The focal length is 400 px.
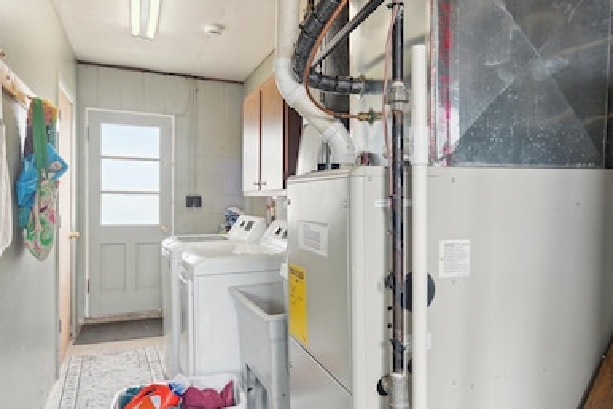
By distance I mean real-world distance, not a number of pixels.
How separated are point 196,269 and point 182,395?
57cm

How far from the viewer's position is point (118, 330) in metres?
4.21

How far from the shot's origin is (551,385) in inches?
47.3

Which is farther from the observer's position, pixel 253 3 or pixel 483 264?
pixel 253 3

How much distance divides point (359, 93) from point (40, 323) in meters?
2.43

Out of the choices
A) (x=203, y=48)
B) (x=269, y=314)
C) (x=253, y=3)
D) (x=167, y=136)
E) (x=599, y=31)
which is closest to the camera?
(x=599, y=31)

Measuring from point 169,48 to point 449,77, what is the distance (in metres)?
3.32

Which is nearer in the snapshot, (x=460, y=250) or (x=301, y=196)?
(x=460, y=250)

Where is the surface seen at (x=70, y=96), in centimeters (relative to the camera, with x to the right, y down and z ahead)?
(-211, -99, 367)

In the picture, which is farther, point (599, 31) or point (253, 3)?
point (253, 3)

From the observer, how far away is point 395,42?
1.02 metres

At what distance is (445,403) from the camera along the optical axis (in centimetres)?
108

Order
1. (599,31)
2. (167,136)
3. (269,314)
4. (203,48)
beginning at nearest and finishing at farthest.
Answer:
1. (599,31)
2. (269,314)
3. (203,48)
4. (167,136)

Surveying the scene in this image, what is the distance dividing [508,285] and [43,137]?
81.0 inches

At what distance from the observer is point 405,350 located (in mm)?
991

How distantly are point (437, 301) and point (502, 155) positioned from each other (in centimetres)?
45

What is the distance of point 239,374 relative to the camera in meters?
2.21

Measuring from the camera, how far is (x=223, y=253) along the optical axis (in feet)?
7.81

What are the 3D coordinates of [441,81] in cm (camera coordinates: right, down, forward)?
(37, -33, 105)

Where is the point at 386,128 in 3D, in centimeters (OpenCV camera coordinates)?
(20, -20, 101)

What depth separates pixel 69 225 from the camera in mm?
3730

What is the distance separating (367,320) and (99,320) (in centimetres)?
416

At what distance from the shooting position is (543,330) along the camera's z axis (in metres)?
1.17
